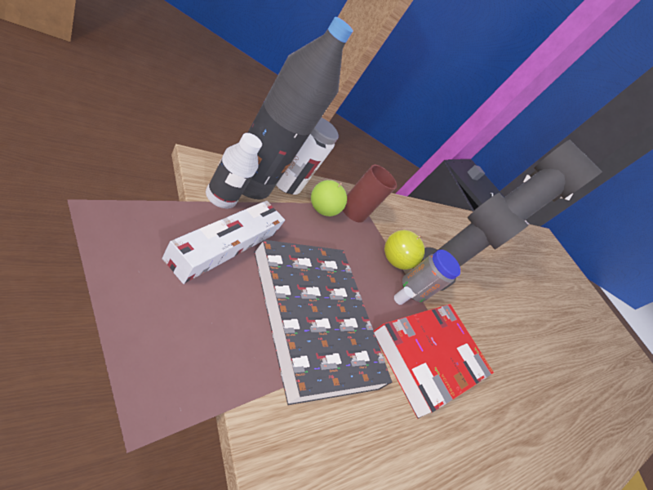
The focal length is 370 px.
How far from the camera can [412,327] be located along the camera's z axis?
65.2cm

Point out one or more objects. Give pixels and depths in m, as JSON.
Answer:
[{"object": "box", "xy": [220, 241], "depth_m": 0.518}, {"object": "mug", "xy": [369, 193], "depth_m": 0.761}, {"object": "book", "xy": [318, 323], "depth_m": 0.539}, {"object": "jar", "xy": [432, 275], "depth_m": 0.707}]

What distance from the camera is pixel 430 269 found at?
708 millimetres

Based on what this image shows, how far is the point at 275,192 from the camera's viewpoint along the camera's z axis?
72.1 centimetres

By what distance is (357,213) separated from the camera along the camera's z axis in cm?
79.5

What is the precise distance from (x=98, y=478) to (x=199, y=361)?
0.75 metres

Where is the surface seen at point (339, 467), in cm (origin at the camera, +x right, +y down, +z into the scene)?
(1.6, 27.6, 46.4)

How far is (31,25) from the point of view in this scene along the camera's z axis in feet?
5.48

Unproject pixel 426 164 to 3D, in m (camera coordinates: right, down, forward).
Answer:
(0.522, -0.419, 1.951)

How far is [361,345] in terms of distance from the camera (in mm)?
559

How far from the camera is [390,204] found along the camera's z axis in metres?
0.95

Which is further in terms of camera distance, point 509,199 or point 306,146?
point 509,199

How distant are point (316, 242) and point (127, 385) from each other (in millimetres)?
391

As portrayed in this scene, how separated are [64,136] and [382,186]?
1.35m

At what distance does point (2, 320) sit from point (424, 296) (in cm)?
108.5

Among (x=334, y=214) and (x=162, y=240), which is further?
(x=334, y=214)

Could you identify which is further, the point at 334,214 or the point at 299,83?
the point at 334,214

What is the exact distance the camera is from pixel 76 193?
1.32 metres
